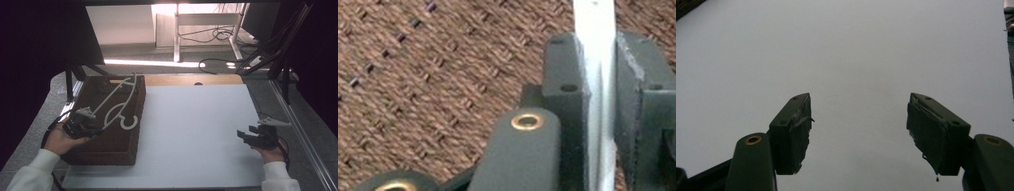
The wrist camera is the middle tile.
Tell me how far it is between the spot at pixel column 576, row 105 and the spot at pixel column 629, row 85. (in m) My estimate is 0.017 meters.
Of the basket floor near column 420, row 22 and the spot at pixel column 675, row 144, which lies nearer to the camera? The spot at pixel column 675, row 144 is nearer.
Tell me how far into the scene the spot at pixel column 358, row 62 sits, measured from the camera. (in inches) 8.8 inches from the camera.
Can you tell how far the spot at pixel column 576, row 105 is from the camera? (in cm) Close to 8.4 centimeters.
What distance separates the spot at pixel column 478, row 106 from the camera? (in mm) Looks like 211 millimeters.
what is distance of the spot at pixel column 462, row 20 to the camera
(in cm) I'd say 22.0 centimeters.
